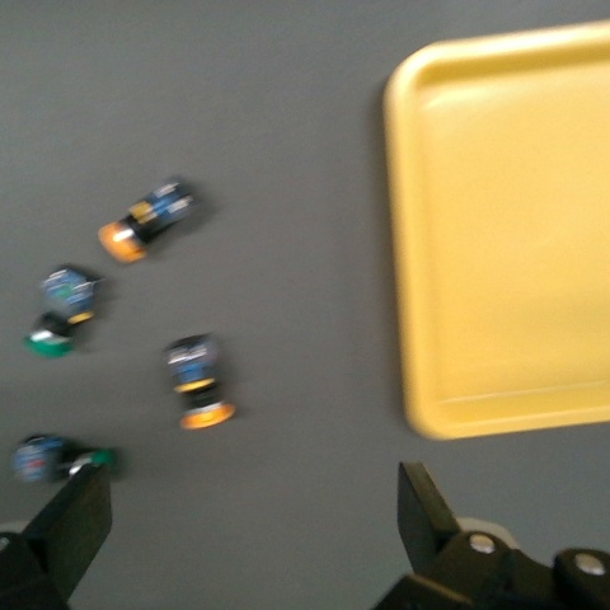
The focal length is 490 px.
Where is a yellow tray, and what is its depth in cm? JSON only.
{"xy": [534, 140], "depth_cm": 41.8}
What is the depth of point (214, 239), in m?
0.439
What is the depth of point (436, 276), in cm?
44.4
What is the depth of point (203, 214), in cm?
43.5
